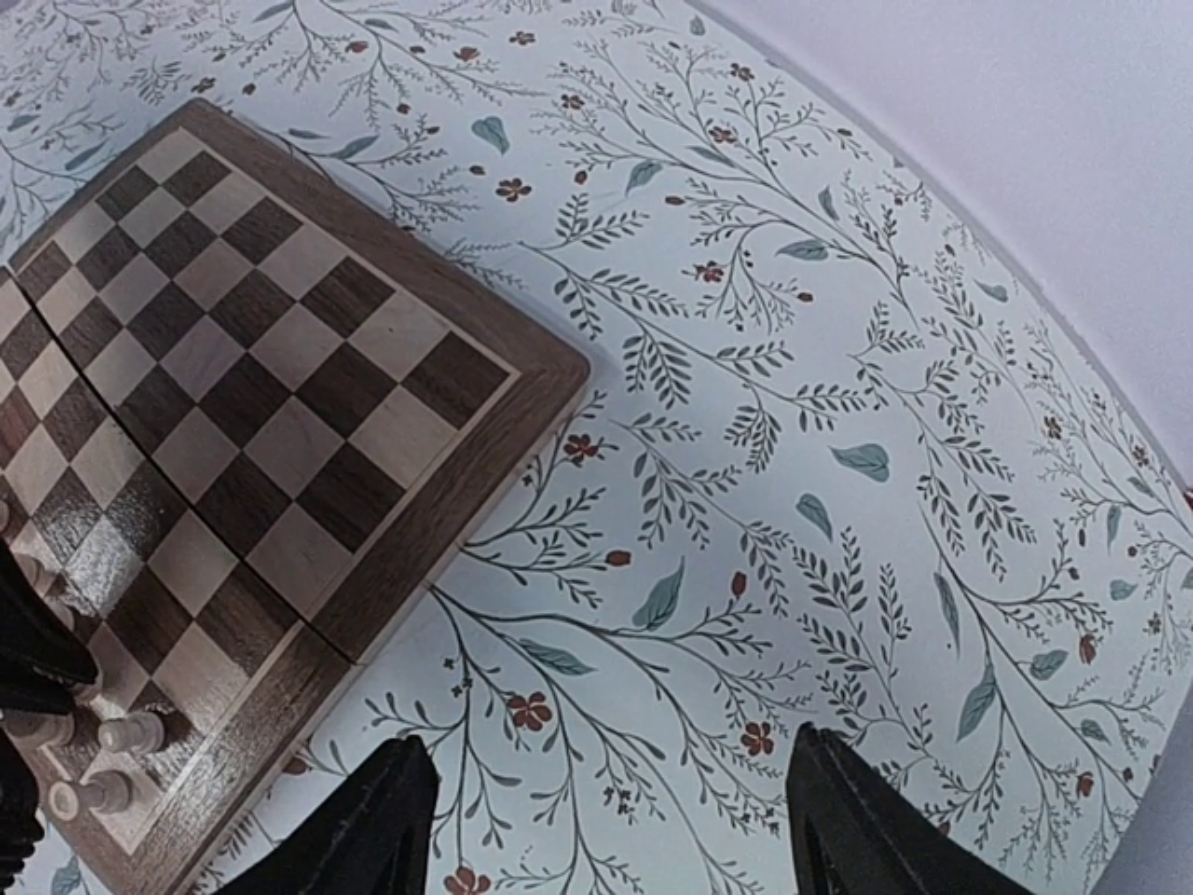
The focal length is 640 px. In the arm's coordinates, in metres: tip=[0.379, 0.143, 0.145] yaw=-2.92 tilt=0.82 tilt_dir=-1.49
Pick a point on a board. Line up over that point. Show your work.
Board: at (267, 409)
Where the gripper would land: (552, 717)
Gap right in the image ≈ -0.112 m
Gap up in the image ≈ 0.109 m
Image right, in the arm's axes = (cos(yaw), sin(yaw)) = (cos(-2.92), sin(-2.92)) = (-0.976, -0.220)
Image up, in the arm's axes = (-sin(yaw), cos(yaw)) = (0.220, -0.976)
Move = gap right × image right + gap up × image up = -0.112 × (-0.976, -0.220) + 0.109 × (0.220, -0.976) = (0.133, -0.082) m
Target = tip + move = (0.379, 0.143) + (0.133, -0.082) = (0.512, 0.061) m
Length of the move = √(0.133² + (-0.082)²) = 0.156 m
Already lined up (within 0.02 m)? 0.156 ≥ 0.02, so no
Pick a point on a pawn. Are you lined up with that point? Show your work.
Pawn: at (138, 735)
Where the gripper would land: (552, 717)
Gap right in the image ≈ -0.144 m
Gap up in the image ≈ -0.017 m
Image right, in the arm's axes = (cos(yaw), sin(yaw)) = (cos(-2.92), sin(-2.92)) = (-0.976, -0.220)
Image up, in the arm's axes = (-sin(yaw), cos(yaw)) = (0.220, -0.976)
Move = gap right × image right + gap up × image up = -0.144 × (-0.976, -0.220) + (-0.017) × (0.220, -0.976) = (0.137, 0.048) m
Target = tip + move = (0.379, 0.143) + (0.137, 0.048) = (0.516, 0.191) m
Length of the move = √(0.137² + 0.048²) = 0.145 m
Lined up (within 0.02 m)? 0.145 ≥ 0.02, so no
